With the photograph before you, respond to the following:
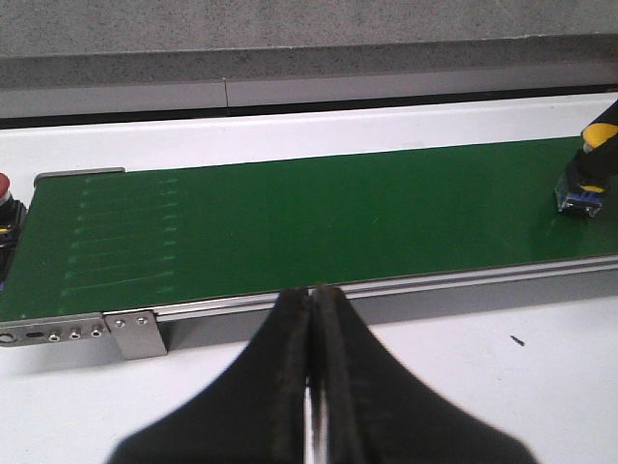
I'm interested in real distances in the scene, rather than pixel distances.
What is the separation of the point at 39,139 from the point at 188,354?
34.3cm

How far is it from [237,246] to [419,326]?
0.176m

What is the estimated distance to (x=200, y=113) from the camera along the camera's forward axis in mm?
606

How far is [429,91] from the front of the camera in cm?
63.6

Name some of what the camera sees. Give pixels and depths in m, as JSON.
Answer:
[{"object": "red button", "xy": [4, 181], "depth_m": 0.418}]

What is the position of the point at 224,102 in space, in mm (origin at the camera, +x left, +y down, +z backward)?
(108, -137, -603)

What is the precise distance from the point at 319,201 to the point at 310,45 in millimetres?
220

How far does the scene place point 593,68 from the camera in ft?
2.124

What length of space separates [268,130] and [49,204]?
0.269 meters

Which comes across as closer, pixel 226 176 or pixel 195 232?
pixel 195 232

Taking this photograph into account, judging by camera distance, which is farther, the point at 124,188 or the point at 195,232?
the point at 124,188

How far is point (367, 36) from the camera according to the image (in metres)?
0.564

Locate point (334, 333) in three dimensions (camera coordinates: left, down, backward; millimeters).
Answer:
(-5, 23, -91)

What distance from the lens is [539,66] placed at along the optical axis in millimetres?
629

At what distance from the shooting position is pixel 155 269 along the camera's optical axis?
367 millimetres

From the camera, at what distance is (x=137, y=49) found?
52.3 cm

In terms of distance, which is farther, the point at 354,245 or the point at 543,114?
the point at 543,114

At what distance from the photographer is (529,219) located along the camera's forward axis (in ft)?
1.355
